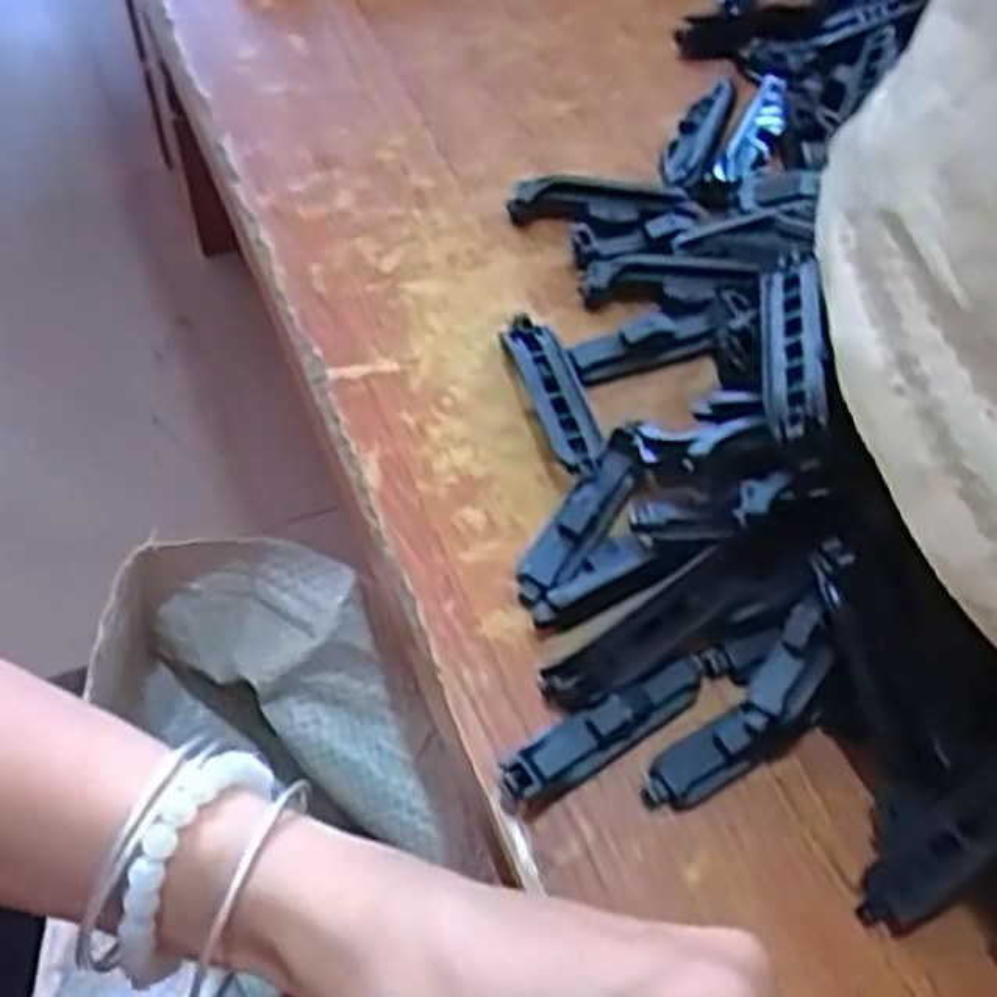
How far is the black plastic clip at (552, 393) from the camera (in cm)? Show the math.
Opposite edges: (517, 314), (589, 467)
True span ≈ 6.1 cm
Apparent span = √((589 − 517)² + (467 − 314)²) = 169 px
Focal length ≈ 1060 px
Distance from the camera = focal length × true span ÷ apparent span = 1060 × 6.1 ÷ 169 = 38.3 cm
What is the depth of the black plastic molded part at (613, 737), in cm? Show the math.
Opposite edges: (504, 796), (703, 664)
True span ≈ 7.2 cm
Apparent span = √((703 − 504)² + (796 − 664)²) = 239 px
Distance from the camera = focal length × true span ÷ apparent span = 1060 × 7.2 ÷ 239 = 31.9 cm
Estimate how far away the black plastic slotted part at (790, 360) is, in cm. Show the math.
Opposite edges: (791, 259), (796, 440)
True span ≈ 5.6 cm
Apparent span = √((796 − 791)² + (440 − 259)²) = 181 px
Distance from the camera = focal length × true span ÷ apparent span = 1060 × 5.6 ÷ 181 = 32.8 cm
